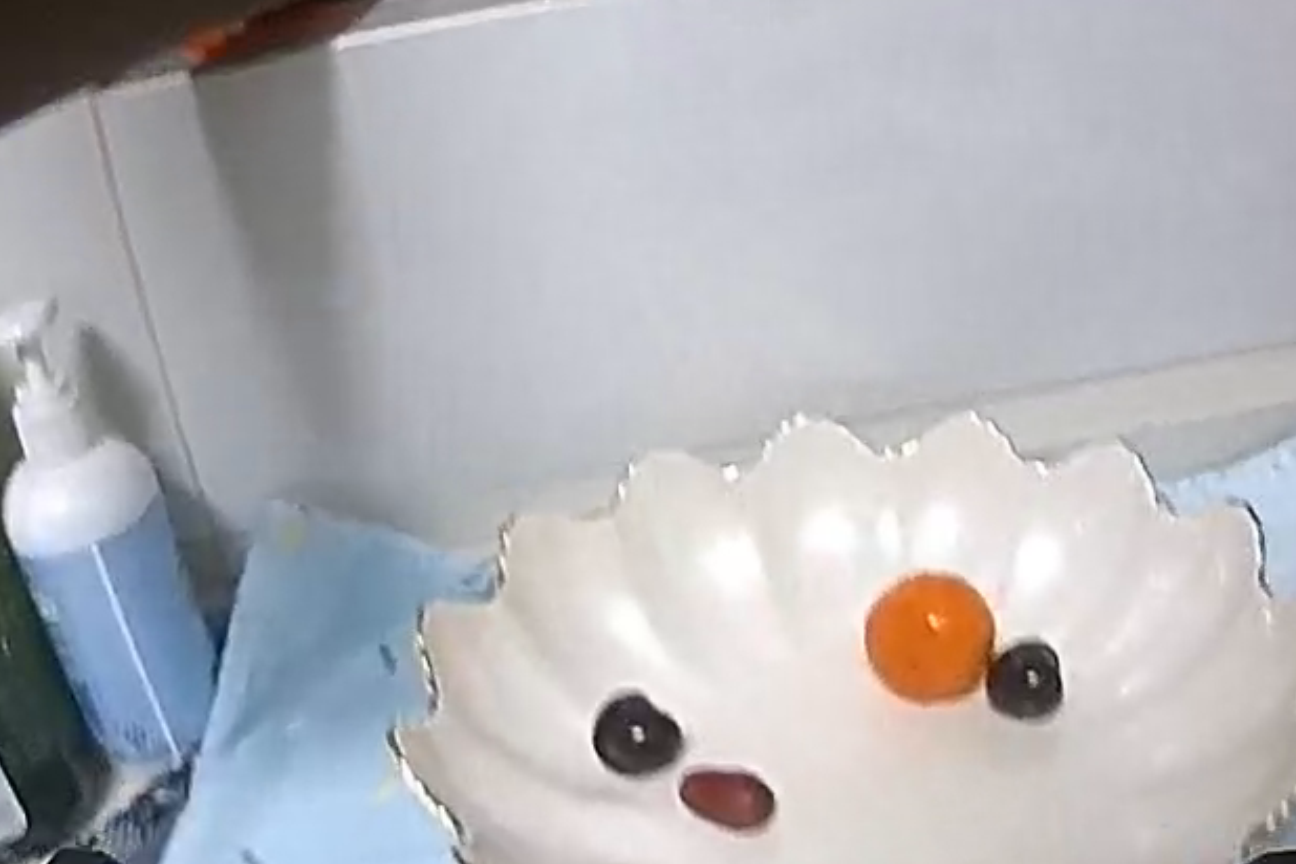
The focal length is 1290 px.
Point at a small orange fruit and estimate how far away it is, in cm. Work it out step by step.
Pixel: (934, 634)
Opposite edges: (865, 638), (995, 638)
Apparent size = 995 - 865 = 130 px
Actual size ≈ 4.5 cm
Distance = focal length * actual size / apparent size = 1290 * 4.5 / 130 = 44.7 cm
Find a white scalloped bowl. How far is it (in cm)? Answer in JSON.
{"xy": [946, 860], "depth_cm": 38.1}
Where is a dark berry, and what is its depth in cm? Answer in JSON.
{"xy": [632, 737], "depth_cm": 42.4}
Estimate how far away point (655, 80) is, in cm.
45.3
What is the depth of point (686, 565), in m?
0.49
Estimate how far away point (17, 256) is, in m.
0.43
